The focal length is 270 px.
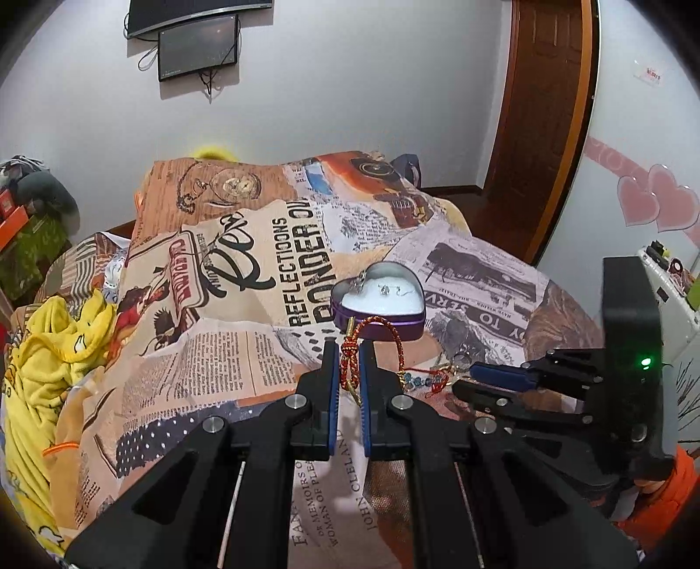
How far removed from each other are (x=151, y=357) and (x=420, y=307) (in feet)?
0.966

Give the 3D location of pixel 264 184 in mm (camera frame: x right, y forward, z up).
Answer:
(-214, 612, 242)

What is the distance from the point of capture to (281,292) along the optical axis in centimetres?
31.8

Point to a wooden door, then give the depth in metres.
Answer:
(542, 131), 1.308 metres

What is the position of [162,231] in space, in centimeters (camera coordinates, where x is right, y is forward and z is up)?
(-39.6, 46.0, 10.6)

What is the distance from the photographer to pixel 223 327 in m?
0.235

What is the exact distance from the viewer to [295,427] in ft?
0.233

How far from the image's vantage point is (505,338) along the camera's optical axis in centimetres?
25.4

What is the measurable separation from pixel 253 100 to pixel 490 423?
149.6 centimetres

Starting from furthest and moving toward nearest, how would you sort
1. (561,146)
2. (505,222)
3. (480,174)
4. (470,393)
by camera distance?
(480,174) → (505,222) → (561,146) → (470,393)

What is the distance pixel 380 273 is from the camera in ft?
1.031

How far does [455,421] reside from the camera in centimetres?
7.1

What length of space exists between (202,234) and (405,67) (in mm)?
1556

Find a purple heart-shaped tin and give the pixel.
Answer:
[379, 325]

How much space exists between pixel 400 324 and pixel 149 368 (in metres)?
0.259

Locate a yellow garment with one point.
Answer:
[48, 349]

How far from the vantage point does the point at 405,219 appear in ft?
1.668

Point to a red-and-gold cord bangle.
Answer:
[350,365]

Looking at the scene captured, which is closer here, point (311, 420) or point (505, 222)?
point (311, 420)

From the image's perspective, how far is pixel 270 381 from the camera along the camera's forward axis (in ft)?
0.644

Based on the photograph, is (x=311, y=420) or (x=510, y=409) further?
(x=510, y=409)

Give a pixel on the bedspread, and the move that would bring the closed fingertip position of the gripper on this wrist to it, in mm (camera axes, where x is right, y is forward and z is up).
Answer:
(244,306), offset (-117, 150, 8)
